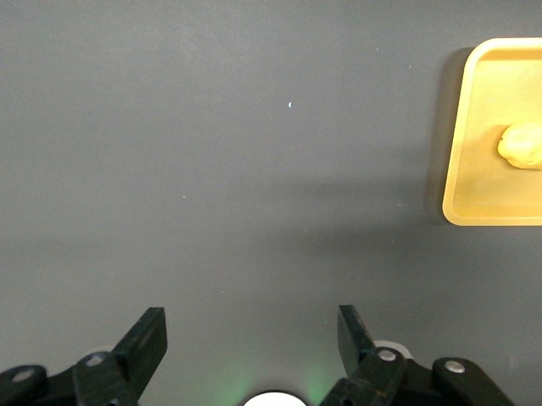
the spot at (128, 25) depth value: 45.1 centimetres.
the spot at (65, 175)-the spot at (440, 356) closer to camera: The spot at (65, 175).
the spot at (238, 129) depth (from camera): 49.1 centimetres.
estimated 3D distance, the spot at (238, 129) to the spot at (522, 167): 42.1 centimetres.
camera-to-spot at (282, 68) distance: 46.5 centimetres.
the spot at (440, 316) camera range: 58.6 centimetres.
